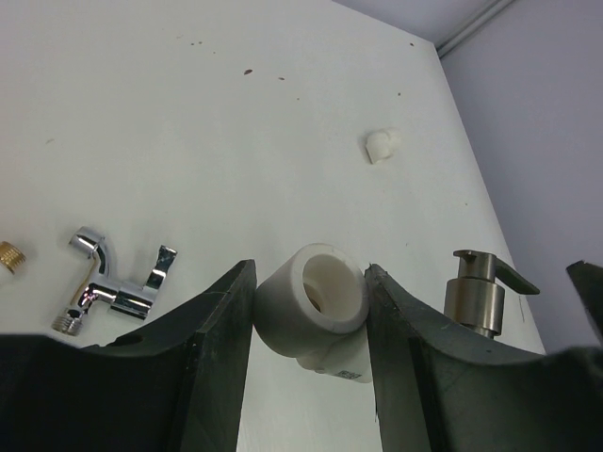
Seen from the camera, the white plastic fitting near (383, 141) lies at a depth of 54.2 centimeters.
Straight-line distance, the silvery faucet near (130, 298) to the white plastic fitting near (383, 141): 40.1 centimeters.
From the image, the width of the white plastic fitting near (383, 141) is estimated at 6.0 centimeters.
